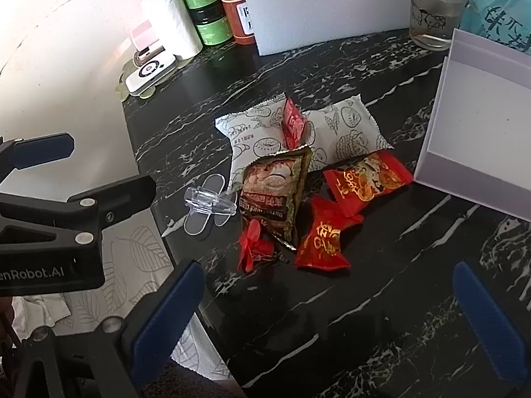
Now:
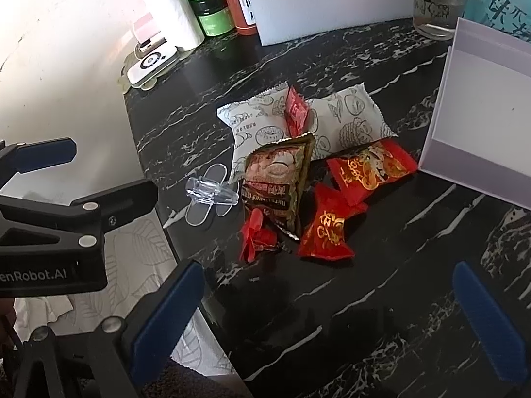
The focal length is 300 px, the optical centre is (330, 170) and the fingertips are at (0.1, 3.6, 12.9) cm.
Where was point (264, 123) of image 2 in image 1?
[262, 134]
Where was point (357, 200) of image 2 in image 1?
[353, 211]
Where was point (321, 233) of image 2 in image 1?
[317, 243]
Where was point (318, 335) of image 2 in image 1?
[315, 343]
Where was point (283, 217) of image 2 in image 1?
[280, 228]
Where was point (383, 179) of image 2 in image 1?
[378, 191]
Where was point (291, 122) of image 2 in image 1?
[289, 134]
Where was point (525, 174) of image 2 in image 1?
[519, 185]
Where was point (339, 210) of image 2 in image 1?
[335, 222]
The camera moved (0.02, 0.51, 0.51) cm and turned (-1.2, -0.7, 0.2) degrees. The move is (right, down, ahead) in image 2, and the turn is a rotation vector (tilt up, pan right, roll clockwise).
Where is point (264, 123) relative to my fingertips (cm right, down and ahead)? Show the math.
In image 1: (262, 134)
Lens distortion: small
Without the rotation = (262, 134) rotated by (1.2, 0.7, -0.2) degrees = (266, 128)
Disparity in y = 128 - 123 = 5 px, too small to triangulate
Depth by eye ≈ 29.2 cm
Right of the camera ≈ -6.6 cm
Down from the camera ≈ -4.7 cm
Offset = (right, down, depth) - fingertips = (-6.6, -4.7, 29.2) - (0.1, 3.6, 12.9) = (-6.7, -8.3, 16.3) cm
Would the fingertips close on that exact spot? no
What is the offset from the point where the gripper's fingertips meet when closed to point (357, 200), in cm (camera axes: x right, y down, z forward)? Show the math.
In image 1: (353, 211)
Lens distortion: small
Without the rotation = (353, 211) rotated by (1.2, 0.7, -0.2) degrees = (357, 205)
Disparity in y = 205 - 200 = 5 px, too small to triangulate
Depth by eye ≈ 27.3 cm
Right of the camera = (x - centre x) * depth / focal length = (357 - 330) * 27.3 / 300 = 2.5 cm
Down from the camera = (y - centre y) * depth / focal length = (200 - 170) * 27.3 / 300 = 2.7 cm
Offset = (right, down, depth) - fingertips = (2.5, 2.7, 27.3) - (0.1, 3.6, 12.9) = (2.4, -0.9, 14.4) cm
Would the fingertips close on that exact spot? no
